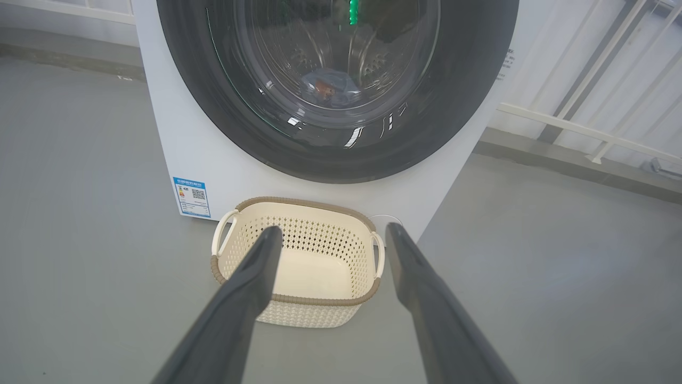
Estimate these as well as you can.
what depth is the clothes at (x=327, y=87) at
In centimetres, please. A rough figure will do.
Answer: 43
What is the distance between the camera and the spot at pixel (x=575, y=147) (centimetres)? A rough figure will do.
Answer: 125
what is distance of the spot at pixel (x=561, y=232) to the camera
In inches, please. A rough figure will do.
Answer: 35
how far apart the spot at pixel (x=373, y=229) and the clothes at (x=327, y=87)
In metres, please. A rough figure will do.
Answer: 0.27
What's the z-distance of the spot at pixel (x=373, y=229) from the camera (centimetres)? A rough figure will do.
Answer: 51
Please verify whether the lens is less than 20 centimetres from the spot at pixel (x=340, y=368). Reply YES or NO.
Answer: NO
